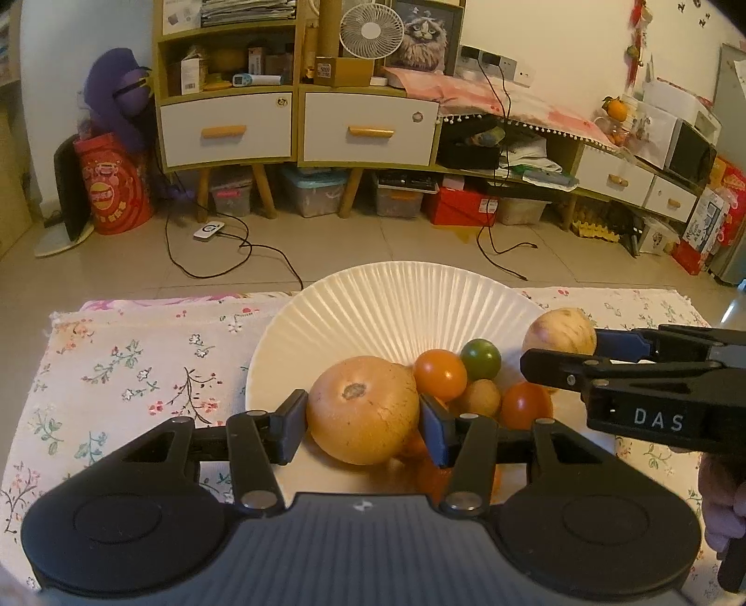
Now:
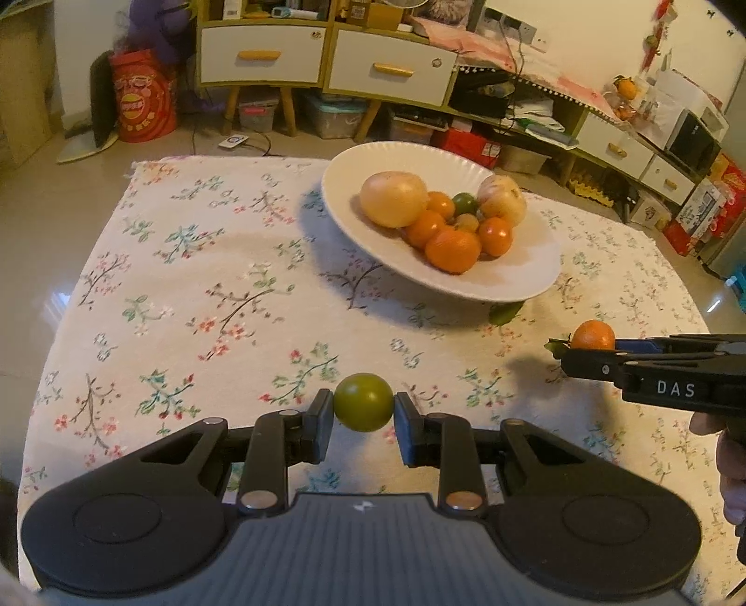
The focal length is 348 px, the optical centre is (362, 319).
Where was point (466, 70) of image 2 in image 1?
[451, 120]
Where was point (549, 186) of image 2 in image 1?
[553, 235]
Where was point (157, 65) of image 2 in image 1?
[121, 149]
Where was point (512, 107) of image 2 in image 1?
[504, 155]
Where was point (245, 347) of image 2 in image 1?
out of view
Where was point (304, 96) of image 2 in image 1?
[279, 171]
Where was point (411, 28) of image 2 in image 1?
[386, 81]
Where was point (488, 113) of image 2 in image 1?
[480, 166]
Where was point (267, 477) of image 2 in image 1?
on the gripper
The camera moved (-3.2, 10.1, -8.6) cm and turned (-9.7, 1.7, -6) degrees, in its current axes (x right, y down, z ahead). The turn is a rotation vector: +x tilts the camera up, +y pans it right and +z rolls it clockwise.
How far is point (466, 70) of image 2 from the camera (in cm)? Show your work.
Match in image 1: (451, 120)
Lens distortion: too large to triangulate
Depth by eye ~ 82.1 cm
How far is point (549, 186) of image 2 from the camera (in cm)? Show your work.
Match in image 1: (553, 235)
Lens distortion: too large to triangulate
Depth by eye ~ 117.8 cm
